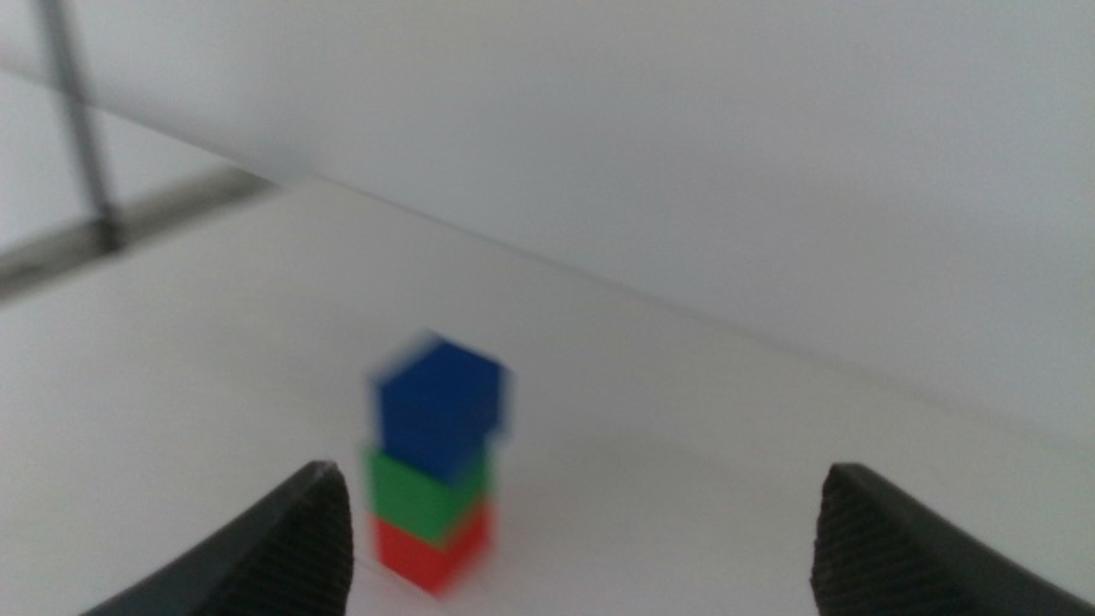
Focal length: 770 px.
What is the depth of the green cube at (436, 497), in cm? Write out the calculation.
True size ≈ 6.3 cm
Endpoints: (372, 499), (485, 497)
Size in pixels = √((485 - 372)² + (499 - 497)²) = 113 px
Distance = focal length · true size / size in pixels = 770 · 6.3 / 113 = 42.9 cm
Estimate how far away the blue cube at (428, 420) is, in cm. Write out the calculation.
True size ≈ 6.7 cm
Endpoints: (408, 465), (464, 347)
Size in pixels = √((464 - 408)² + (465 - 347)²) = 131 px
Distance = focal length · true size / size in pixels = 770 · 6.7 / 131 = 39.4 cm
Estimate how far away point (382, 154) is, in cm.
87.4
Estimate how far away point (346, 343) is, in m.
0.664
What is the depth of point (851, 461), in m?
0.574
